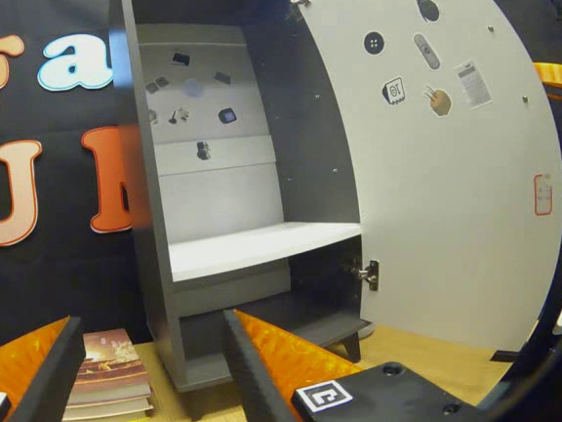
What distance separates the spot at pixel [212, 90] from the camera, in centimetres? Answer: 67.7
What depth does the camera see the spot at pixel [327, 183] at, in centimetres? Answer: 60.6
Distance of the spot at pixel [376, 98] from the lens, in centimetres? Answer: 45.5
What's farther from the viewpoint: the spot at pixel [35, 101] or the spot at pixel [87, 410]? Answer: spot at pixel [35, 101]
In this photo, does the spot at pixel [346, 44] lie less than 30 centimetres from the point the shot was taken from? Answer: No
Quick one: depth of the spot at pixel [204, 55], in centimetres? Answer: 67.4
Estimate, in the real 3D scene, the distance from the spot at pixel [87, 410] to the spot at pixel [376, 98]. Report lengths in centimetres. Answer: 78.2
